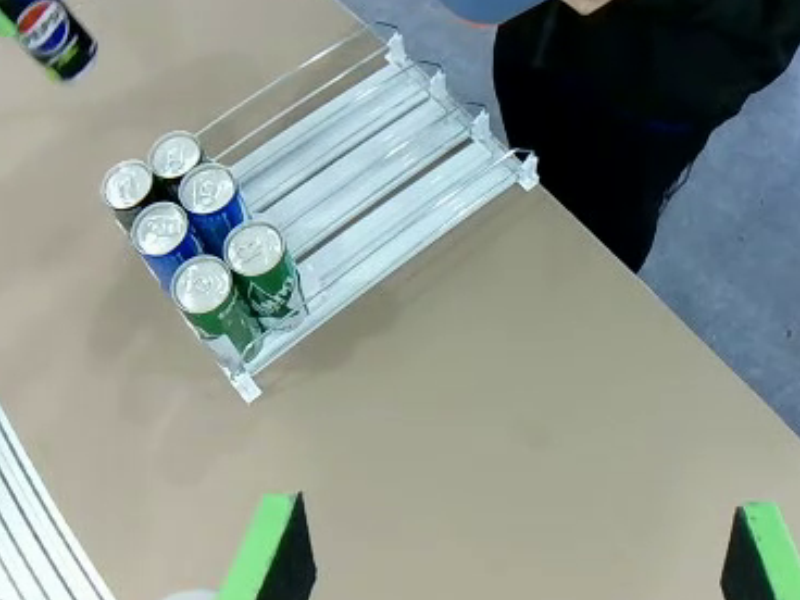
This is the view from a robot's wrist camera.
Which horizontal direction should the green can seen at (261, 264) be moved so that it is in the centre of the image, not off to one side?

Right

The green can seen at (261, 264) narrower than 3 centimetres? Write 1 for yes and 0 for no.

0

